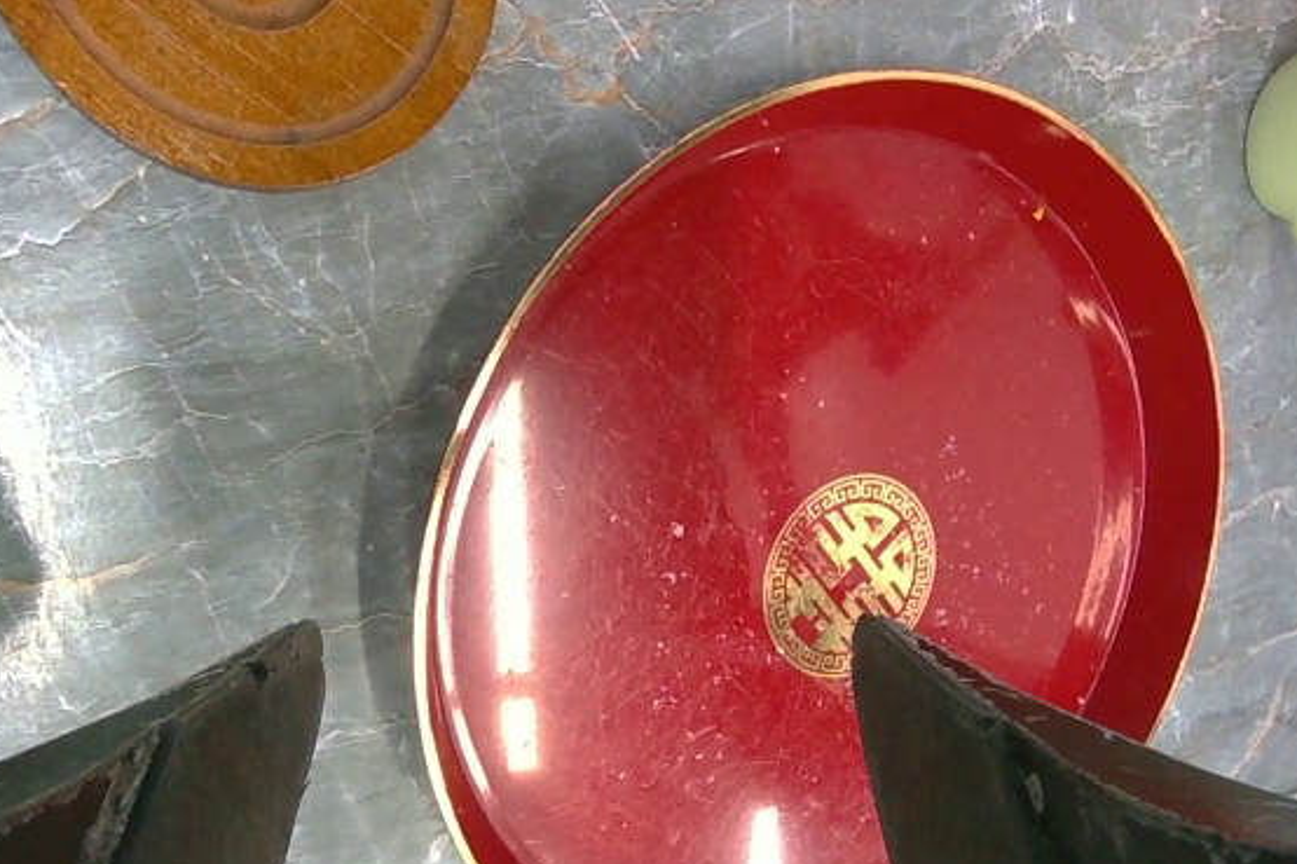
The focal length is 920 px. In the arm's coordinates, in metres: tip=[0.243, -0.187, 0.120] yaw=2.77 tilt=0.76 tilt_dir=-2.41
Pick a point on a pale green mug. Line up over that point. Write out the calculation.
Pale green mug: at (1288, 148)
Where the gripper would land: (443, 532)
Gap right in the picture ≈ 0.308 m
Gap up in the picture ≈ 0.116 m
Picture right, in the arm's axes = (cos(yaw), sin(yaw)) = (cos(2.77), sin(2.77)) = (-0.932, 0.363)
Picture up, in the arm's axes = (-sin(yaw), cos(yaw)) = (-0.363, -0.932)
Move = gap right × picture right + gap up × picture up = 0.308 × (-0.932, 0.363) + 0.116 × (-0.363, -0.932) = (-0.329, 0.004) m
New position = tip + move = (0.243, -0.187) + (-0.329, 0.004) = (-0.086, -0.183) m
Distance to move = √((-0.329)² + 0.004²) = 0.329 m
Lined up before the move (within 0.02 m)? 0.329 ≥ 0.02, so no
